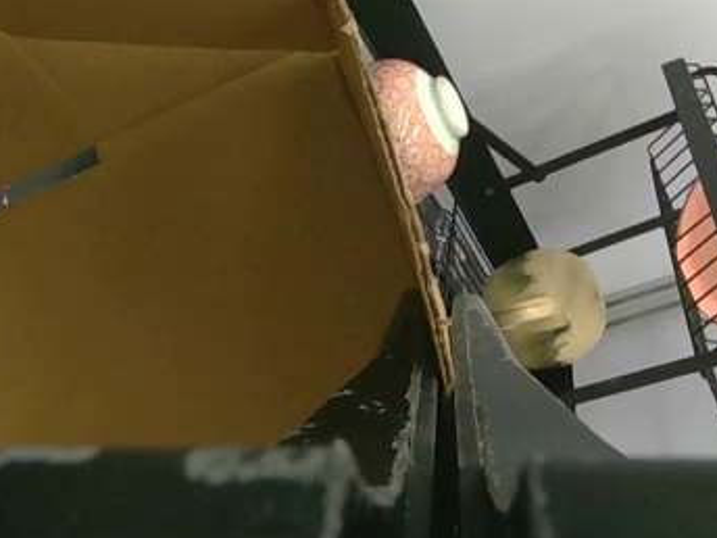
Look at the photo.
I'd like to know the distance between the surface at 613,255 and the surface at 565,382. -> 196 millimetres
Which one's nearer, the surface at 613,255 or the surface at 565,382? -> The surface at 565,382
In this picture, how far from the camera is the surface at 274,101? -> 187 millimetres
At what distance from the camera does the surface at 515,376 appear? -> 101 millimetres
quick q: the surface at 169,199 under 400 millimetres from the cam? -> Yep
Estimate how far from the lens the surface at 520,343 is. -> 673 millimetres
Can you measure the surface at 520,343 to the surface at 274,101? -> 519 millimetres
